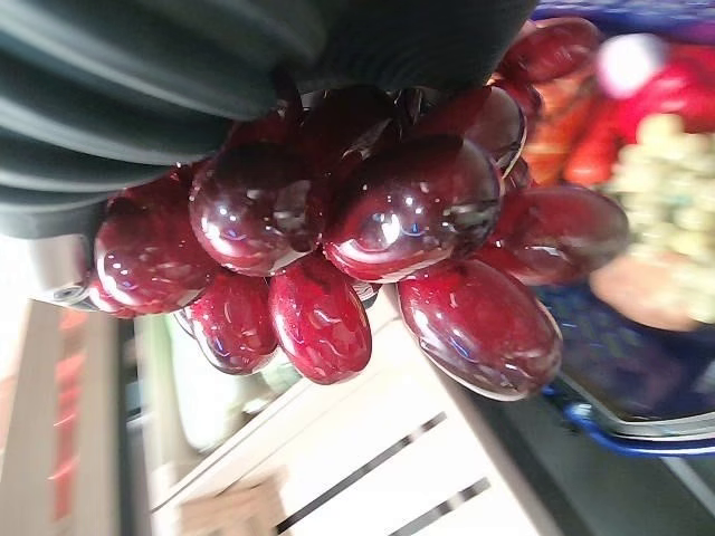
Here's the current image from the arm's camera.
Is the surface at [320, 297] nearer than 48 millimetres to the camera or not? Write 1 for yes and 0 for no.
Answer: 0
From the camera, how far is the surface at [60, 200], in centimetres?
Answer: 6.2 centimetres.
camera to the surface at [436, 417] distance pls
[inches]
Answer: 17.3 inches.
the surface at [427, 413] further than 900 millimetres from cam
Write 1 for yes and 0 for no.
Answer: 0
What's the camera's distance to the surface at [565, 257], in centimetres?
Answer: 7.9 centimetres.
